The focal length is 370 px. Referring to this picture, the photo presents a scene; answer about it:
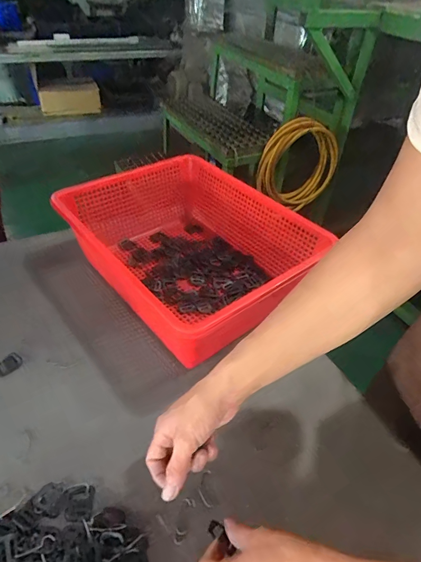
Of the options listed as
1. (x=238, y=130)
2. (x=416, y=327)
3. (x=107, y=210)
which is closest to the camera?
(x=416, y=327)

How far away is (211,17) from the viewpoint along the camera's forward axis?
6.958 feet

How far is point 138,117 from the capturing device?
101.95 inches

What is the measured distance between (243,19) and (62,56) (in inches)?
42.35

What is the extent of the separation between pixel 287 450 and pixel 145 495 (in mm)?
175

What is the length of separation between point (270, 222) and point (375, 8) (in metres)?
1.045

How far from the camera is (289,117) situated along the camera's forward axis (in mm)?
1375

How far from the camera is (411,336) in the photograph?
49.7cm

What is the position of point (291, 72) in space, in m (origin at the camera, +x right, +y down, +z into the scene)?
(0.280, -0.720, 1.270)

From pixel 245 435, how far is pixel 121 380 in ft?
0.597

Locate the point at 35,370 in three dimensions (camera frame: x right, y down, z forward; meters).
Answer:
(-0.244, 0.124, 0.512)

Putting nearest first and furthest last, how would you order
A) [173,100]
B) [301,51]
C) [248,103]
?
[301,51]
[173,100]
[248,103]

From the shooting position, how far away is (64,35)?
222.4cm

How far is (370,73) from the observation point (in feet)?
4.331

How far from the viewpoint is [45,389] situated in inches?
19.16

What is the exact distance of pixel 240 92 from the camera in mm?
2162

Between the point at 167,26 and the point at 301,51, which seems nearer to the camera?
the point at 301,51

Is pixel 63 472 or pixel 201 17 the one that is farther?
pixel 201 17

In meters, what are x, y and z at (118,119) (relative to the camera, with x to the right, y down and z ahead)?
(-0.606, -1.061, 2.416)

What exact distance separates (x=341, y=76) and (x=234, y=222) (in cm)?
95.4

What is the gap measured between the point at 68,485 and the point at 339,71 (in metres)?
1.471

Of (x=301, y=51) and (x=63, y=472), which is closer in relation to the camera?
(x=63, y=472)

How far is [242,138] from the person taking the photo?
1390 millimetres
